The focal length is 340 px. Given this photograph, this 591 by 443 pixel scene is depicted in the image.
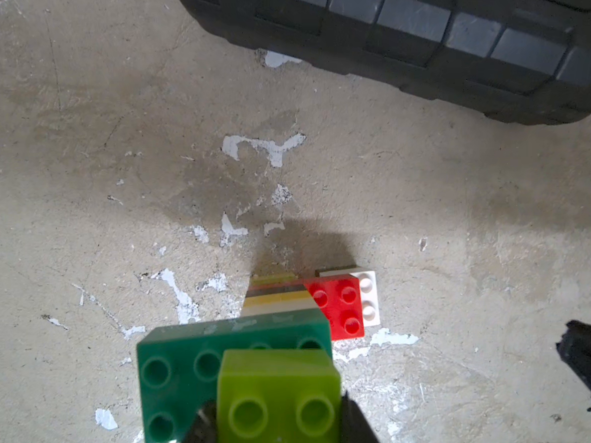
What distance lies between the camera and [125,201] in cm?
23.4

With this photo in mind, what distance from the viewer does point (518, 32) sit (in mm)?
187

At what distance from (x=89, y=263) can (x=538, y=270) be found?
332 mm

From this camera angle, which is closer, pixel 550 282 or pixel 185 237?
pixel 185 237

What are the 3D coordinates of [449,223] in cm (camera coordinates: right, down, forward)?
(11.5, 0.2, 26.0)

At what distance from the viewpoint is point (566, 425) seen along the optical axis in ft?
0.867

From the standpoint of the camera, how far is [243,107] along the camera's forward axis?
0.246m

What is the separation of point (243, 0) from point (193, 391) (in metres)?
0.185

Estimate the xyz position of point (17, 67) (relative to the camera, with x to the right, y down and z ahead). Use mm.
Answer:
(-194, -100, 230)

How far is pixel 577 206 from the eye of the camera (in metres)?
0.272

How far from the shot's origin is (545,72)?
196 millimetres

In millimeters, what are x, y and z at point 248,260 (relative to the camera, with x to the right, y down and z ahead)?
(-35, 27, 242)

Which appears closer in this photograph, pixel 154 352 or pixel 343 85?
pixel 154 352

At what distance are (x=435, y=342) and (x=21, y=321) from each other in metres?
0.295

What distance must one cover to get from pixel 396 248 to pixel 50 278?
247 mm

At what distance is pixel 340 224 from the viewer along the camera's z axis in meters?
0.251

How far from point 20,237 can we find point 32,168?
4.5cm

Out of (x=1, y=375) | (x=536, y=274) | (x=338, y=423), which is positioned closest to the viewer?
(x=338, y=423)

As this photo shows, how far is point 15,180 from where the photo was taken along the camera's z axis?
227 millimetres

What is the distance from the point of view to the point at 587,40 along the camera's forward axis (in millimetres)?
189

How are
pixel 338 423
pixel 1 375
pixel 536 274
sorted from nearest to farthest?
1. pixel 338 423
2. pixel 1 375
3. pixel 536 274

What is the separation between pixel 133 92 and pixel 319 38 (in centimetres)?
13.5

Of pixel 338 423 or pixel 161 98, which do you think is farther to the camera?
pixel 161 98
